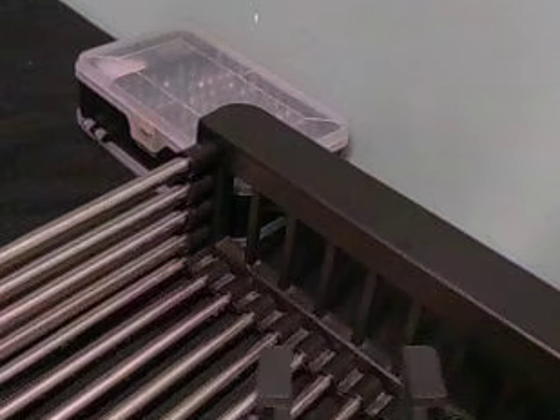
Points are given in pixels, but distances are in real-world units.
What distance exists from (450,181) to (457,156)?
0.017m

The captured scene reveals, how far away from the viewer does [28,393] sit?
0.298m

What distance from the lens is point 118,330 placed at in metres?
0.327

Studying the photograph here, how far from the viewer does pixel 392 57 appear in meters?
0.378

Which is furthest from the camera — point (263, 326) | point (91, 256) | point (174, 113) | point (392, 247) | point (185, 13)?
point (185, 13)

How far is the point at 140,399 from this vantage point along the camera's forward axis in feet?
0.986

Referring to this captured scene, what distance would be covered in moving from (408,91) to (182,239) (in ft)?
0.469

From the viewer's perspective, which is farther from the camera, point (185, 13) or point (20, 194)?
point (185, 13)

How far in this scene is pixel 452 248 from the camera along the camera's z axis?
278 mm

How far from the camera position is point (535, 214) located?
353 mm

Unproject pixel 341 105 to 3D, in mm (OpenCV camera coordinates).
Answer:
(37, -62, 421)

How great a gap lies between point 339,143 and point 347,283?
10.1 cm

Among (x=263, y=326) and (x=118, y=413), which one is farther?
(x=263, y=326)

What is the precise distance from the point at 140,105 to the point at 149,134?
19mm

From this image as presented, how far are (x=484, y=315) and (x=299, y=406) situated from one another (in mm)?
92

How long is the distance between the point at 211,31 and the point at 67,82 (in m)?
0.109

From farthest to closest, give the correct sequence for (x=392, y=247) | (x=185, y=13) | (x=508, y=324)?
(x=185, y=13)
(x=392, y=247)
(x=508, y=324)

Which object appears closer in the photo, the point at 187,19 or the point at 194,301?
the point at 194,301

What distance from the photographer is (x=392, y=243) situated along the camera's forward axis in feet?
0.913

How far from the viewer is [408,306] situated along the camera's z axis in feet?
0.969

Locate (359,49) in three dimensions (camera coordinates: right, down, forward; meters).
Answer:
(0.045, -0.090, 0.392)

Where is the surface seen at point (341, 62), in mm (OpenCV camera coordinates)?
(36, -86, 407)

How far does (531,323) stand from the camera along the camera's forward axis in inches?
9.96
